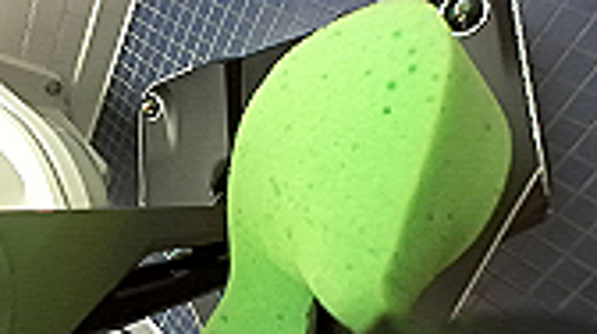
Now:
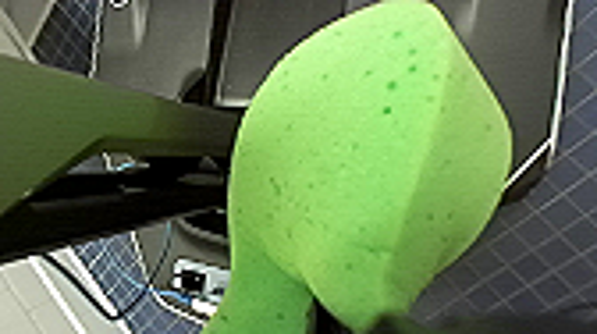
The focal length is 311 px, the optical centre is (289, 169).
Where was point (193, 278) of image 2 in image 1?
out of view
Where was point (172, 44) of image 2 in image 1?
[199, 142]
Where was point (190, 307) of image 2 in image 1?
out of view
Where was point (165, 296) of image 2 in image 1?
out of view
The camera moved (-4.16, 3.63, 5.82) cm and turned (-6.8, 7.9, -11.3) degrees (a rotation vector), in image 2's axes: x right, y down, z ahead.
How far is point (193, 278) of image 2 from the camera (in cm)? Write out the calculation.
Match in image 1: out of view, so can't triangulate
Depth by eye ≈ 44.1 cm
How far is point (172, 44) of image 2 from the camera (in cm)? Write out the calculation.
Match in image 1: (199, 142)
Lens distortion: small
With the camera's turn undone = (199, 142) rotated by (6.8, -7.9, 11.3) degrees = (159, 79)
Shift in y = 79 − 44 = 35 px
Pixels from centre = 79 − 169 = -90 px
Depth = (focal length × move down − pixels from centre × move ahead) ÷ shift = (311 × 3.63 − (-90) × 5.82) ÷ 35 = (1128.93 − (-523.8)) ÷ 35 = 1652.73 ÷ 35 = 47.2 cm
